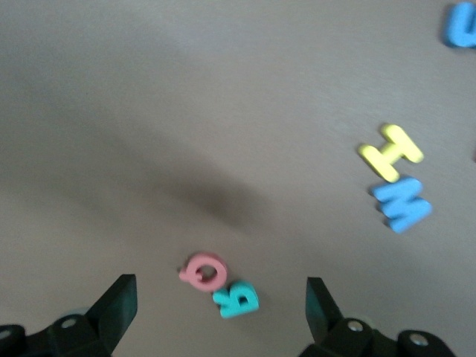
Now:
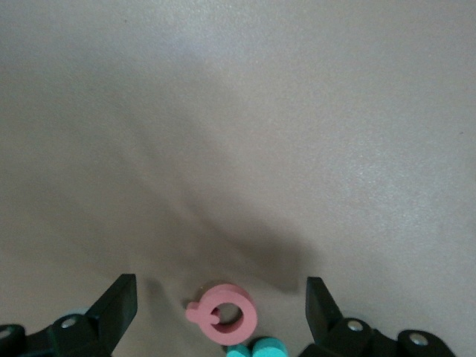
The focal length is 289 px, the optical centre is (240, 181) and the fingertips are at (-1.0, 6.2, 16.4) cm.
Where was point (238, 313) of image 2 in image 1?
[214, 270]
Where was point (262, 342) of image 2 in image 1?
[235, 285]
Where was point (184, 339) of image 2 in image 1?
[180, 291]
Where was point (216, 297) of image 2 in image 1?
[197, 262]
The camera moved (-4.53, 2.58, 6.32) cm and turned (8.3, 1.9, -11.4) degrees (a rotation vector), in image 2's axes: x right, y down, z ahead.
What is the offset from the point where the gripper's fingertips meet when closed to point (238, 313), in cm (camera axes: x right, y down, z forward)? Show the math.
Same point in image 1: (214, 270)
Lens distortion: small
Corrected for the turn = (214, 270) rotated by (-8.3, -1.9, 11.4) degrees = (180, 310)
Disparity in x = 180 - 238 = -58 px
Pixels from centre = 180 - 240 = -60 px
Depth = (focal length × move right - pixels from centre × move ahead) / disparity = (289 × (-4.53) - (-60) × 6.32) / (-58) = (-1309.17 - (-379.2)) / (-58) = -929.97 / (-58) = 16.0 cm
Right of the camera = (x - centre x) × depth / focal length = (238 - 240) × 16.0 / 289 = -0.1 cm
Down from the camera = (y - centre y) × depth / focal length = (313 - 181) × 16.0 / 289 = 7.3 cm
Offset = (right, down, depth) - fingertips = (-0.1, 7.3, 16.0) - (-1.0, 6.2, 16.4) = (0.9, 1.1, -0.4) cm
Between the fingers? maybe
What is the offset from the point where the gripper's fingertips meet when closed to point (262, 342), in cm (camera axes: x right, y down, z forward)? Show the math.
Same point in image 1: (235, 285)
Lens distortion: small
Corrected for the turn = (235, 285) rotated by (-8.3, -1.9, 11.4) degrees = (199, 331)
Disparity in x = 199 - 262 = -63 px
Pixels from centre = 199 - 240 = -41 px
Depth = (focal length × move right - pixels from centre × move ahead) / disparity = (289 × (-4.53) - (-41) × 6.32) / (-63) = (-1309.17 - (-259.12)) / (-63) = -1050.05 / (-63) = 16.7 cm
Right of the camera = (x - centre x) × depth / focal length = (262 - 240) × 16.7 / 289 = 1.3 cm
Down from the camera = (y - centre y) × depth / focal length = (342 - 181) × 16.7 / 289 = 9.3 cm
Offset = (right, down, depth) - fingertips = (1.3, 9.3, 16.7) - (-1.0, 6.2, 16.4) = (2.3, 3.1, 0.3) cm
Between the fingers? no
